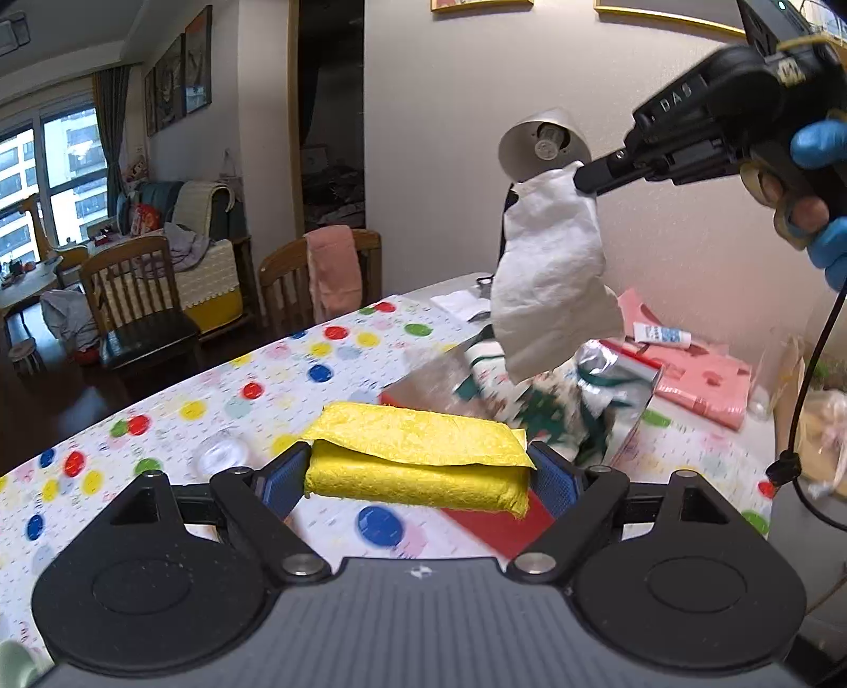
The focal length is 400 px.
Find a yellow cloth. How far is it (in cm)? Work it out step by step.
Position in the image: (369, 452)
Edge pixels: (313, 447), (529, 469)
Apparent size = √((529 − 313)² + (469 − 447)²) = 217 px
Real size ≈ 7.2 cm
Depth = focal length × real size ÷ apparent size = 400 × 7.2 ÷ 217 = 13.3 cm
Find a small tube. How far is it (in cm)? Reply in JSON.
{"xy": [675, 337], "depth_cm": 62.7}
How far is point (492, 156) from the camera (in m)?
0.847
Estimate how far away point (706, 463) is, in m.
0.395
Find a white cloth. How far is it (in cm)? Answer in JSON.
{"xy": [551, 302], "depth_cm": 22.9}
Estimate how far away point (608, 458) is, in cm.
35.1
